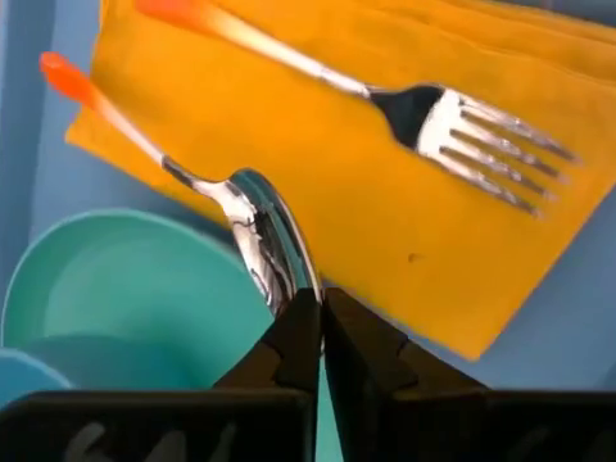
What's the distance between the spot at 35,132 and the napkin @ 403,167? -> around 22.7 cm
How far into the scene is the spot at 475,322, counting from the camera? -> around 15.8 cm
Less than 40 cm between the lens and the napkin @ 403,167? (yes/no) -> yes
